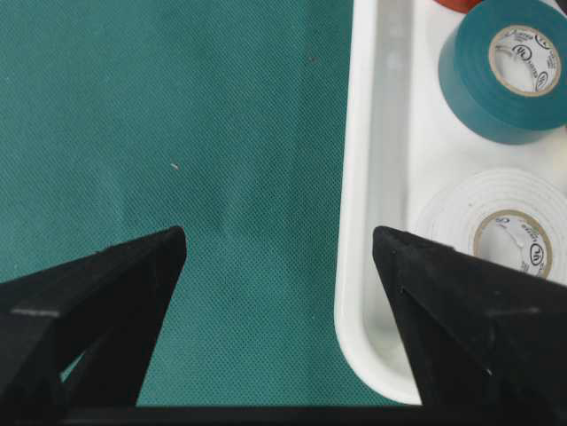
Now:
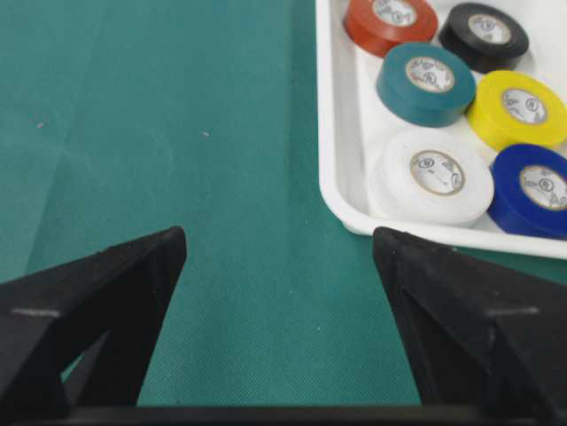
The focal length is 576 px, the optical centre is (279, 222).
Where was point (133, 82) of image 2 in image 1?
[66, 67]
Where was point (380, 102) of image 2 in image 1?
[441, 96]
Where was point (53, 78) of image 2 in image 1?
out of view
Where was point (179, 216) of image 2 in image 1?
hidden
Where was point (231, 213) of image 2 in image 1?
[207, 306]
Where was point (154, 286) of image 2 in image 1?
on the gripper
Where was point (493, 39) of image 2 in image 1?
out of view
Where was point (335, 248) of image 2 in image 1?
hidden
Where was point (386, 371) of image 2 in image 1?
out of view
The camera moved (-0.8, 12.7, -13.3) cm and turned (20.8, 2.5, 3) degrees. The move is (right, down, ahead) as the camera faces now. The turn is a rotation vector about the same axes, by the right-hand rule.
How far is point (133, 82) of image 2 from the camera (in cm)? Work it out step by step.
In image 1: (66, 67)
Lens distortion: small
Corrected for the turn = (66, 67) rotated by (-20.8, -2.5, -3) degrees = (41, 291)
Shift in y = 291 - 82 = 209 px
Pixels from centre = 291 - 222 = 69 px
Depth = (focal length * move down - pixels from centre * move ahead) / shift = (576 * 12.7 - 69 * (-13.3)) / 209 = (7315.2 - (-917.7)) / 209 = 8232.9 / 209 = 39.4 cm
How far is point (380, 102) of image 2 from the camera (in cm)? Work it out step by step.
In image 1: (441, 96)
Lens distortion: small
Corrected for the turn = (441, 96) rotated by (-20.8, -2.5, -3) degrees = (411, 300)
Shift in y = 300 - 102 = 198 px
Pixels from centre = 300 - 222 = 78 px
Depth = (focal length * move down - pixels from centre * move ahead) / shift = (576 * 12.7 - 78 * (-13.3)) / 198 = (7315.2 - (-1037.4)) / 198 = 8352.6 / 198 = 42.2 cm
